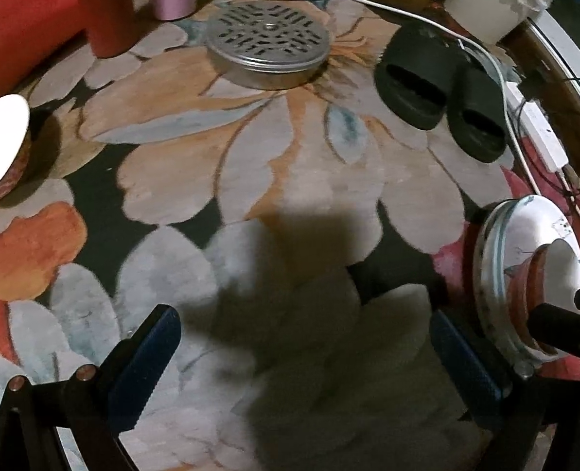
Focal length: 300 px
distance camera pixel <313, 448>
I need it in cm. No need to be exact. Digits only. 19
distance camera pixel <196, 44>
I need it in cm. No need to be exact. Digits only. 29
distance camera pixel <68, 197>
I need it in cm. No need to be exact. Digits only. 21
